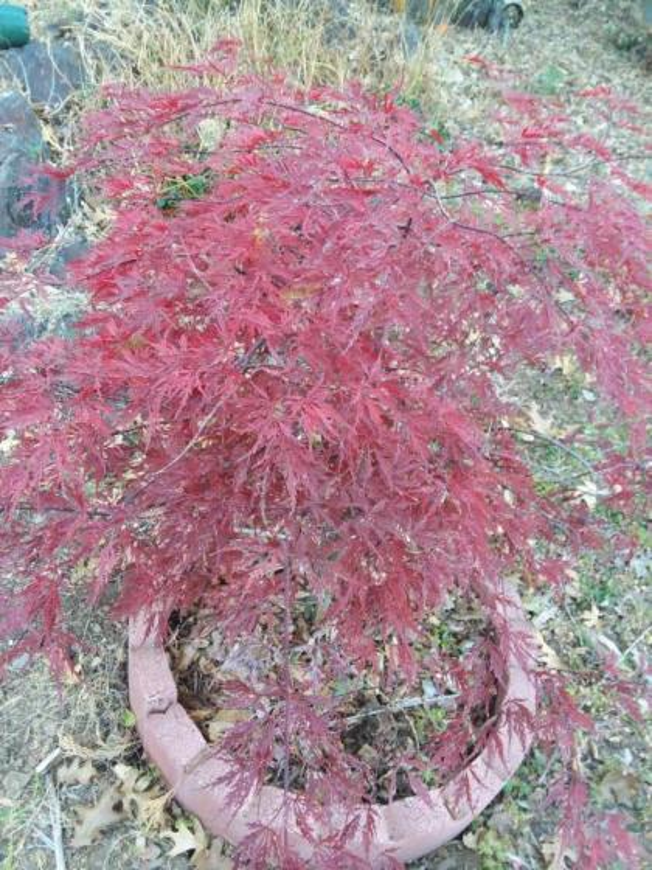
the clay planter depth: 1.3m
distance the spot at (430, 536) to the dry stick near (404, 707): 0.4m
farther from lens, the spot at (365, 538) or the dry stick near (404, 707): The dry stick near (404, 707)
